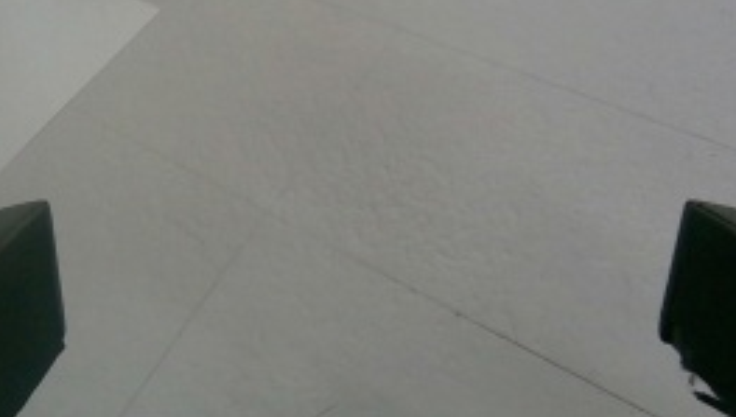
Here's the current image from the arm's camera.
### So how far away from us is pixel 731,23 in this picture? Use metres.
0.232 m

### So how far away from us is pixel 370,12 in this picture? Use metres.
0.243 m

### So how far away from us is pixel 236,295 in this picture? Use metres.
0.188 m

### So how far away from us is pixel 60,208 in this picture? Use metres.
0.205 m

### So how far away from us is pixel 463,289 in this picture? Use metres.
0.187 m

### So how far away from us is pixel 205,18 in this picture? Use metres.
0.245 m

